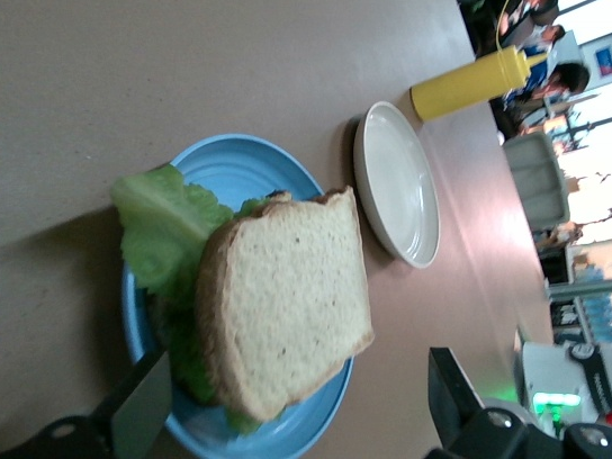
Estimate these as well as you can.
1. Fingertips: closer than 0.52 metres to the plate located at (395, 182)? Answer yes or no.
Yes.
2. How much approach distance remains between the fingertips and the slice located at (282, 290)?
Approximately 2.5 inches.
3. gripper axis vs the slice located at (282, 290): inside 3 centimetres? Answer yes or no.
Yes.
